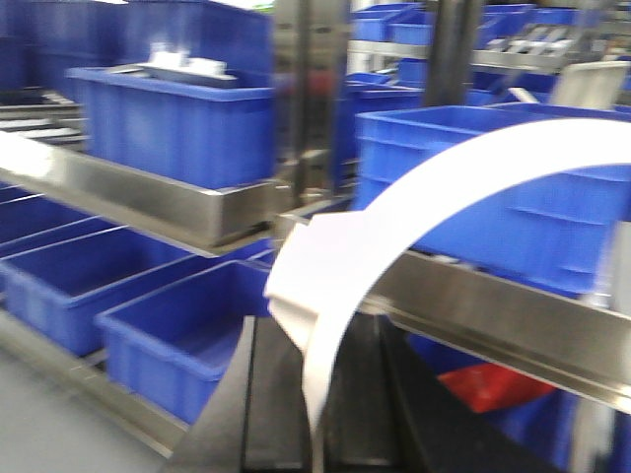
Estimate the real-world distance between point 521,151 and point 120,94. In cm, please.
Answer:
84
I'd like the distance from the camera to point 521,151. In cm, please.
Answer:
10
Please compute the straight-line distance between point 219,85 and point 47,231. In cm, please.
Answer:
104
